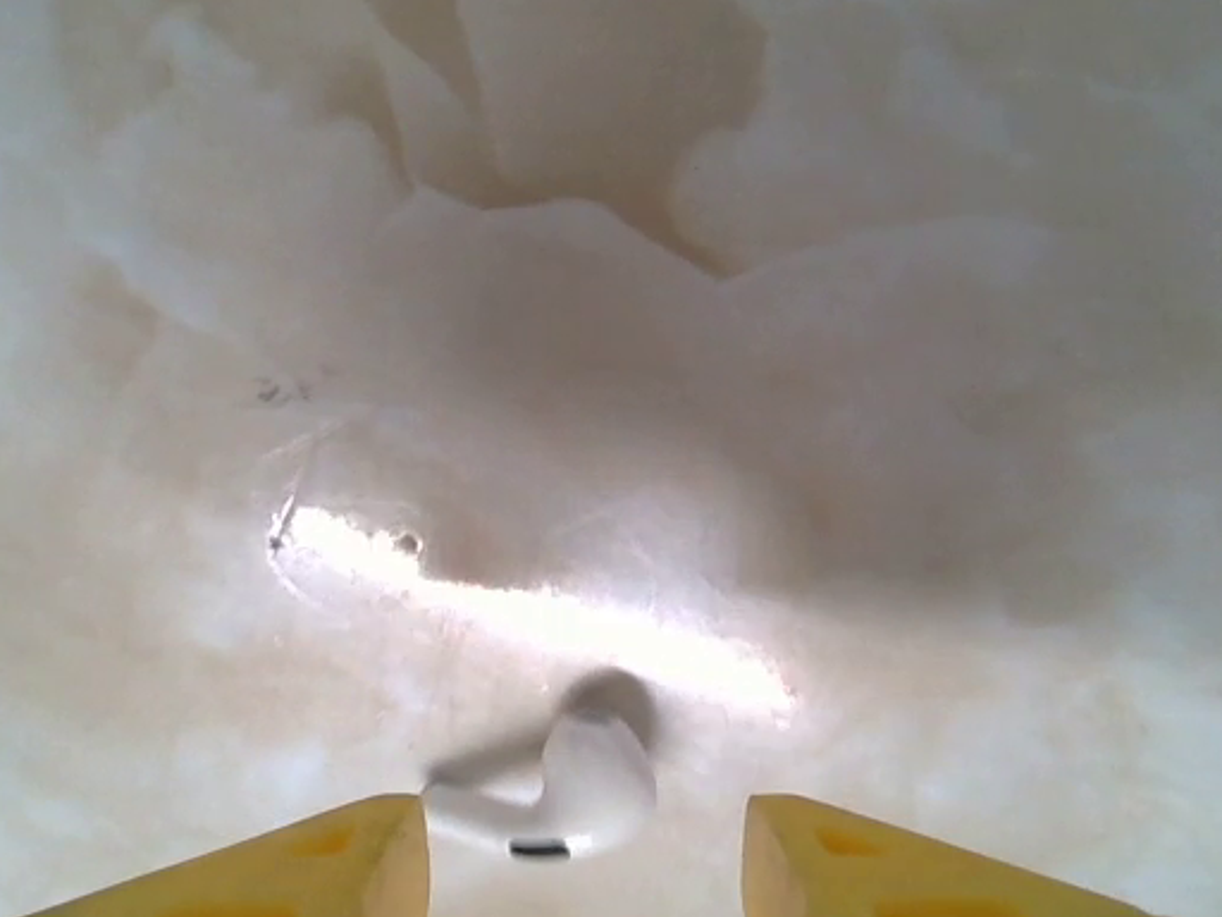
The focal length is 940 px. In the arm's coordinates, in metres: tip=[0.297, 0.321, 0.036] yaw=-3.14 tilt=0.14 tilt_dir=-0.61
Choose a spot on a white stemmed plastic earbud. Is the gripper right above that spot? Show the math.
White stemmed plastic earbud: pixel (585, 774)
Where the gripper would land: (610, 680)
Offset right in the image ≈ -0.002 m
Offset up in the image ≈ -0.010 m
Image right, in the arm's axes = (cos(yaw), sin(yaw)) = (cos(-3.14), sin(-3.14)) = (-1.000, -0.002)
Image up, in the arm's axes = (-sin(yaw), cos(yaw)) = (0.002, -1.000)
Move = offset right * image right + offset up * image up = -0.002 * (-1.000, -0.002) + (-0.010) * (0.002, -1.000) = (0.002, 0.010) m
Goal = tip + move = (0.297, 0.321) + (0.002, 0.010) = (0.299, 0.331) m
Distance to move = sqrt(0.002^2 + 0.010^2) = 0.010 m
Lined up (within 0.02 m)? 0.010 < 0.02, so yes
